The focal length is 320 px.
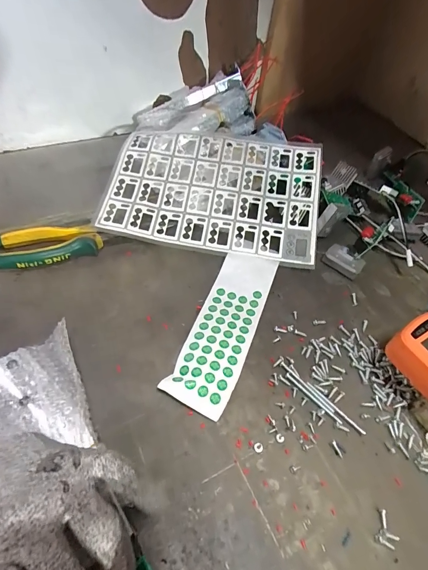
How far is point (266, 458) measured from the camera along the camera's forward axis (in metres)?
0.26

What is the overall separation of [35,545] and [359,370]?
0.28 metres

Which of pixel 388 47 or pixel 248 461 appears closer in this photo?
pixel 248 461

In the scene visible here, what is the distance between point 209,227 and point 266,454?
0.25 m

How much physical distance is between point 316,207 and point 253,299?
148 mm

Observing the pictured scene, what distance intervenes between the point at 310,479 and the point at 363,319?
0.577 feet

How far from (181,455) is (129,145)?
14.63 inches

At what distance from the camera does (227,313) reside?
338 mm

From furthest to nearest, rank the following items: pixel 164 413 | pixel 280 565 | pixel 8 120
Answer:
1. pixel 8 120
2. pixel 164 413
3. pixel 280 565

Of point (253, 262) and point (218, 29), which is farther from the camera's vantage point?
point (218, 29)

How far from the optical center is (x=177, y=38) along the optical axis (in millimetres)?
551

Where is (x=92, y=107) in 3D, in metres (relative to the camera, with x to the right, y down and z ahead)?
(-0.262, -0.384, 0.690)

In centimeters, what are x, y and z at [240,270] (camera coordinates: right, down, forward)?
(3.1, -1.7, 37.6)

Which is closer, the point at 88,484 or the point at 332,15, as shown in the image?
the point at 88,484

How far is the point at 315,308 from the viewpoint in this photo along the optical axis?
1.159ft

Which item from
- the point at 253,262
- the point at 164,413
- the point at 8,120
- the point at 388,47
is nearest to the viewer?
the point at 164,413

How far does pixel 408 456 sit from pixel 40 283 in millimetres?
389

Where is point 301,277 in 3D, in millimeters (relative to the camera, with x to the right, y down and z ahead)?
(103, -8, 378)

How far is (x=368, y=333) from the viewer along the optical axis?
0.34 metres

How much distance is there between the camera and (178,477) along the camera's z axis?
25.0 centimetres

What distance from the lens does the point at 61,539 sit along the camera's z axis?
15.3 centimetres

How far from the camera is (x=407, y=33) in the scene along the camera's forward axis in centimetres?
51.5

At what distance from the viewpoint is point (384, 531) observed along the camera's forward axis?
9.35 inches
